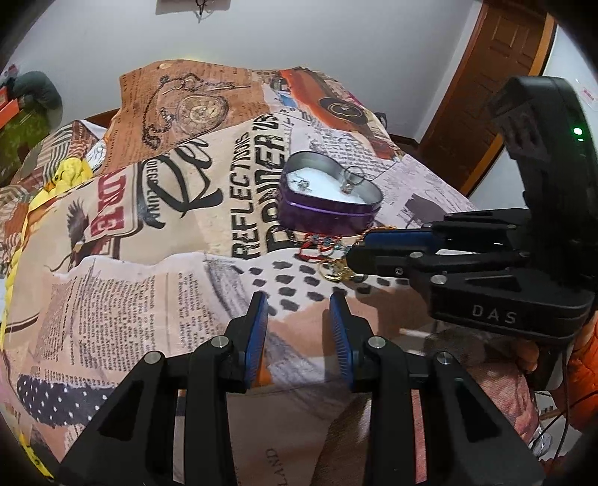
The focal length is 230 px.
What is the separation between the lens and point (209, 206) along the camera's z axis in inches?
7.89

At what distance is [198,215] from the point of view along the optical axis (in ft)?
0.638

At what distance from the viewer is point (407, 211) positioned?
25.1 centimetres

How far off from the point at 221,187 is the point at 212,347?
0.566ft

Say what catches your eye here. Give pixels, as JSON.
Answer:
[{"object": "orange sleeve", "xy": [583, 374]}]

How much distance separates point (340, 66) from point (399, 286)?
64.19 inches

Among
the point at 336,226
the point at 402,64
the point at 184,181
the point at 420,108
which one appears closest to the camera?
the point at 336,226

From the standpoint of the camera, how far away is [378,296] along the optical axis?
152 mm

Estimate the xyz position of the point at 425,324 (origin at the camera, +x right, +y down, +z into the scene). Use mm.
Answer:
(85, 56, 131)

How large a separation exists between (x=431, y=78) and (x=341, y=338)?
7.501 ft

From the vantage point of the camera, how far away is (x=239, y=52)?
96.3 centimetres

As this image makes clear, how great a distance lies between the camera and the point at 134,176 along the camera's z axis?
19.6 centimetres

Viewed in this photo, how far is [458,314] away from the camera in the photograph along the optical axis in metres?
0.069

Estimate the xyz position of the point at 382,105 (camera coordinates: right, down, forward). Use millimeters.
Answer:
(687, -1123, 1575)

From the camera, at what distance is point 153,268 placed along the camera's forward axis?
0.464 feet

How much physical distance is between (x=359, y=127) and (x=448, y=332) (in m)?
0.609

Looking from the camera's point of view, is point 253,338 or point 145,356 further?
point 253,338

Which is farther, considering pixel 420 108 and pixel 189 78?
pixel 420 108
